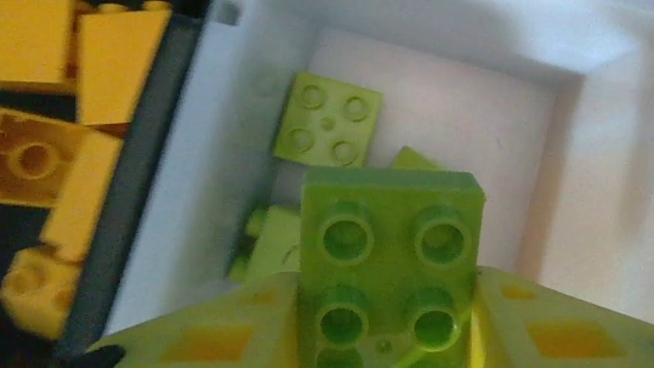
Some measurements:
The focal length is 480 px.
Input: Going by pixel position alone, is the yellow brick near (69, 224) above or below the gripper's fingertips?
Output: above
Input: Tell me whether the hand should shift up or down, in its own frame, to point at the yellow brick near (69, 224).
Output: down
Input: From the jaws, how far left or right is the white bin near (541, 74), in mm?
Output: 59 to the right
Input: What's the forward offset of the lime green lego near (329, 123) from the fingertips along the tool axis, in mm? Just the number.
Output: 82
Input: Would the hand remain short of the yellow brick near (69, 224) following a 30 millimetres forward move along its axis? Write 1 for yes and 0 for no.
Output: 1
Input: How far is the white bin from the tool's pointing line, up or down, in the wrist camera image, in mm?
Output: 9 up
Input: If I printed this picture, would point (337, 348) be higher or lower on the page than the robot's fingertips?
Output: lower
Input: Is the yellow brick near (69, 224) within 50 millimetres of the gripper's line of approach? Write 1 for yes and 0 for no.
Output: 0
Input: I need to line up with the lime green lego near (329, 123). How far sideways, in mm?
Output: 19 to the left
